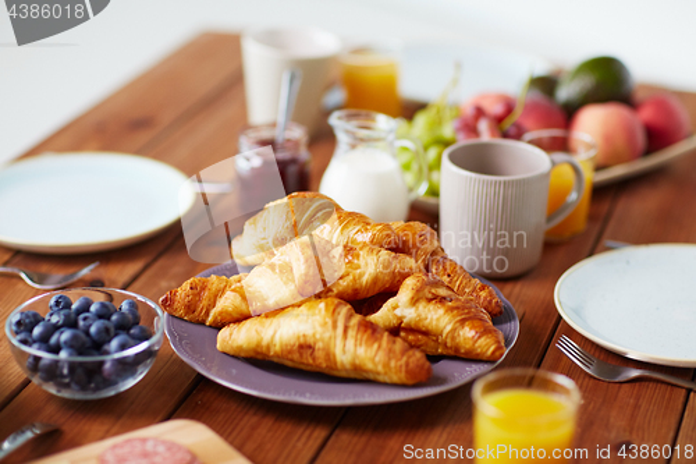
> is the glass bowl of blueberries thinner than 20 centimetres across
Yep.
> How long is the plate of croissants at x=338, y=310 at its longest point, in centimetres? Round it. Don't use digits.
Twenty-seven centimetres.
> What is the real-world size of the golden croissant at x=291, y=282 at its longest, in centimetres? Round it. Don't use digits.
Nineteen centimetres.
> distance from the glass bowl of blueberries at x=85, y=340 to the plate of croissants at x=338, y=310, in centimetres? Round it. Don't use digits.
Eighteen centimetres.
